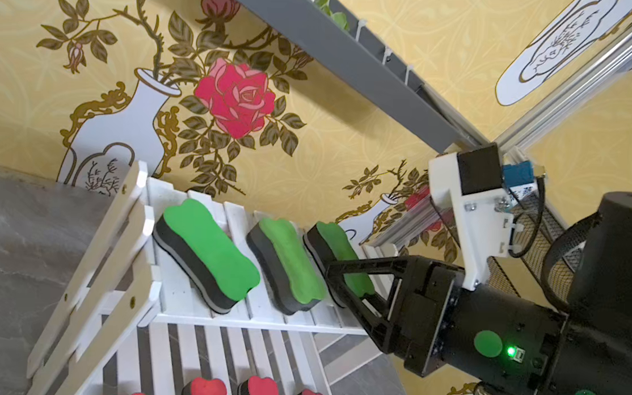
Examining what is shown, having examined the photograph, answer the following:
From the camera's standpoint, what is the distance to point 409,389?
87.0 centimetres

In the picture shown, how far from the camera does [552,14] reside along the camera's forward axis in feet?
2.229

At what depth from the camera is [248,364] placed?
1.313 feet

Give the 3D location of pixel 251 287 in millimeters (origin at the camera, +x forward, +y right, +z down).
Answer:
(235, -42, 54)

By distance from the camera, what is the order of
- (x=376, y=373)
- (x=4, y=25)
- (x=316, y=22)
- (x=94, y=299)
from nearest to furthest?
(x=94, y=299), (x=316, y=22), (x=4, y=25), (x=376, y=373)

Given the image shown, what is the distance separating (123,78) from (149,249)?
36.0 centimetres

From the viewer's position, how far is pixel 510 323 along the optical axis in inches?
9.27

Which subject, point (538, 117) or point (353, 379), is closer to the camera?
point (353, 379)

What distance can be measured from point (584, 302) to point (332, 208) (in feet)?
2.114

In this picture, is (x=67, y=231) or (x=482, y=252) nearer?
(x=482, y=252)

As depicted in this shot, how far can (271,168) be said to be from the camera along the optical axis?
27.61 inches

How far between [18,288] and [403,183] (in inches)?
28.44

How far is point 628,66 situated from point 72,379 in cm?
95.2

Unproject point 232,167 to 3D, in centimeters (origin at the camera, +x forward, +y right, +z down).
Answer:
(66.5, -14.9, -4.7)

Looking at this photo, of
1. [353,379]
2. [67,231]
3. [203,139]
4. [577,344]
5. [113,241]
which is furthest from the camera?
[353,379]

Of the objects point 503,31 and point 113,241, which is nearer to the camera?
point 113,241

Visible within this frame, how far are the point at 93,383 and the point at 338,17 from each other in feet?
1.299

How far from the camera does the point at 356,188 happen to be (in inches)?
32.51

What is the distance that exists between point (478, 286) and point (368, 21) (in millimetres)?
421

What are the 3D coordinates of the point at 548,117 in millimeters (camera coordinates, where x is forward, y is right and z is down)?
(810, 441, -138)

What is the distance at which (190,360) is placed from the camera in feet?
1.162

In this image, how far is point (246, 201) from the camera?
0.738m

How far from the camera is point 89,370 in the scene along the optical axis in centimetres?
22.7
